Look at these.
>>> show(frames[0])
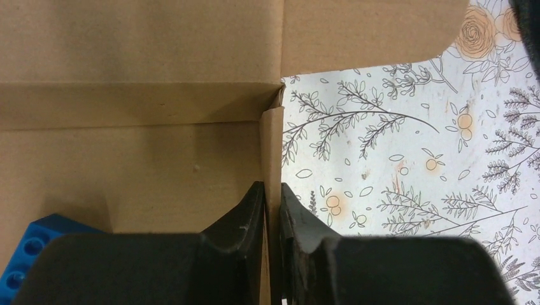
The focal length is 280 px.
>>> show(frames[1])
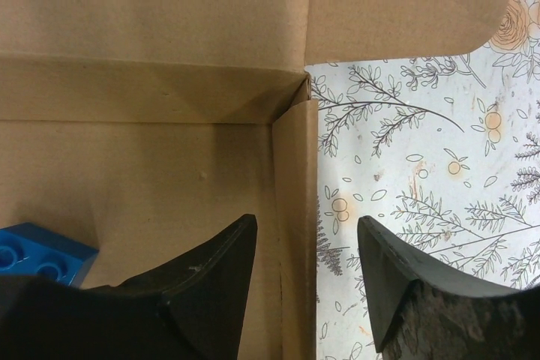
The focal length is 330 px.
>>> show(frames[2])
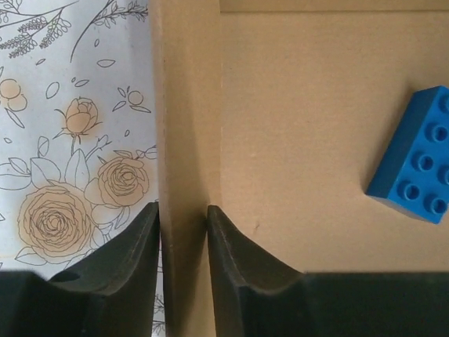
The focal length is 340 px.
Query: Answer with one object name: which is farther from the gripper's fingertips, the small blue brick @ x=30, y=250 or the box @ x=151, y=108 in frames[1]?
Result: The small blue brick
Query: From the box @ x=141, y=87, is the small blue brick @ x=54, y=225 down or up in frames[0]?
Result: Down
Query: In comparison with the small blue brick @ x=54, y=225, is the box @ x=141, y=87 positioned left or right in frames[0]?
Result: Right
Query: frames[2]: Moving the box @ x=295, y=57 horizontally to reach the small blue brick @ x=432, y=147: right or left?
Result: Right
